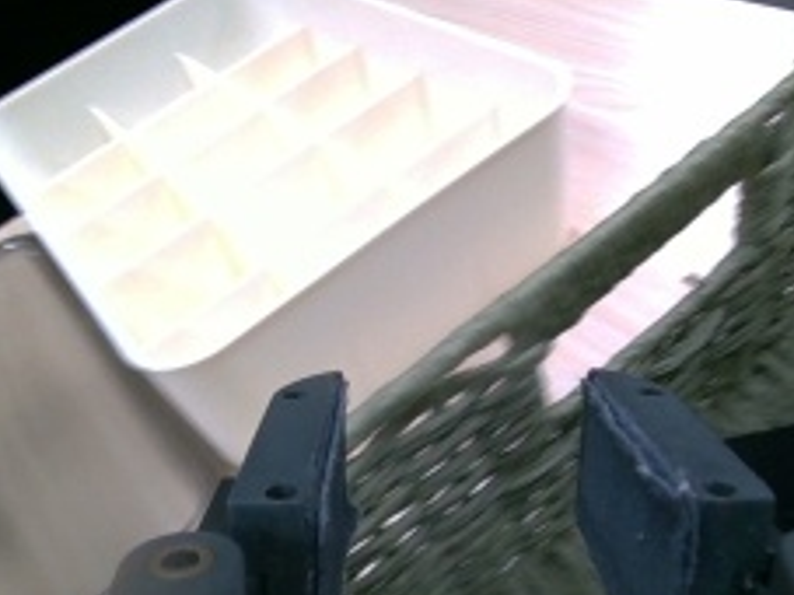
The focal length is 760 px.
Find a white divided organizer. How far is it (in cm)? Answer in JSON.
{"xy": [267, 176], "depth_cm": 35.6}
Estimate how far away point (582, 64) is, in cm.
43.1
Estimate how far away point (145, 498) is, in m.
0.315
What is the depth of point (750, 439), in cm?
24.2
